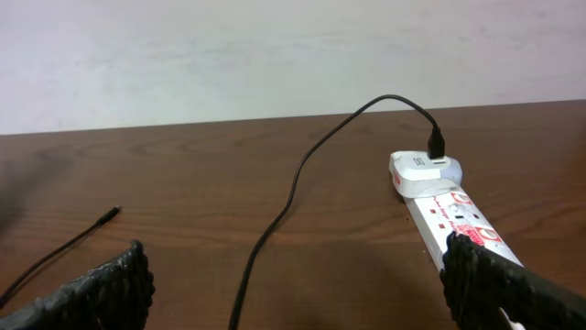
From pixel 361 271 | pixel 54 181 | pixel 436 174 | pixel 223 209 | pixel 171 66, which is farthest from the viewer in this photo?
pixel 171 66

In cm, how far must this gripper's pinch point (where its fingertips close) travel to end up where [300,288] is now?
19.6

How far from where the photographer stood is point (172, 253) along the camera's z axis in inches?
12.70

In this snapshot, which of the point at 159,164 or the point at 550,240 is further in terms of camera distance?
the point at 159,164

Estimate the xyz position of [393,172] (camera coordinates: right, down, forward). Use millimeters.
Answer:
(123, 11, 355)

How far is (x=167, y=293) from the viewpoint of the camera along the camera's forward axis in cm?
27.9

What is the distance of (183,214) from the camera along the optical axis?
0.377m

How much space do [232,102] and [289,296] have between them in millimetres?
424

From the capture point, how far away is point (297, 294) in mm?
268

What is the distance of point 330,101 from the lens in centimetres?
58.3

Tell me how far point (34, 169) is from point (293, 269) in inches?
20.15

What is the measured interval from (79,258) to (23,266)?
2.33 inches

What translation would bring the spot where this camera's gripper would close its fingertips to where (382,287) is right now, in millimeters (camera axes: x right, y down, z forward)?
(83, 77, 173)

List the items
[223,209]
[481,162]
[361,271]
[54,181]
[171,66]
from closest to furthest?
[361,271] → [223,209] → [481,162] → [54,181] → [171,66]

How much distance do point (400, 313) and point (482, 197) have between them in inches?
7.77

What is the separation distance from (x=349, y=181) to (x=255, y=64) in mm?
295

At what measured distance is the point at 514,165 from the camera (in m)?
0.407

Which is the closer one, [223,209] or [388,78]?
[223,209]

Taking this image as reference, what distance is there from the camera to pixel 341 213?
1.166 ft

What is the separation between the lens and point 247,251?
31.6 centimetres

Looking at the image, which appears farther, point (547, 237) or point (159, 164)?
point (159, 164)

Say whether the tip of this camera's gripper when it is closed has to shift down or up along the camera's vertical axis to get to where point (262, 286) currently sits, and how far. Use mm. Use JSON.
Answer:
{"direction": "down", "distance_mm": 81}

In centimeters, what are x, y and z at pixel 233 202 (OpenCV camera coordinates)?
(-7.4, 5.0, 38.9)

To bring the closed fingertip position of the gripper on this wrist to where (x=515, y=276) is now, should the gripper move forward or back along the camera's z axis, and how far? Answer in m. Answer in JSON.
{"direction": "back", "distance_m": 0.028}

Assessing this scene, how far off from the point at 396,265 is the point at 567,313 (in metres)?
0.246

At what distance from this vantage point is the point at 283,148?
503mm

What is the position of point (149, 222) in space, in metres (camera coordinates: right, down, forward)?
(-0.175, 0.073, 0.369)
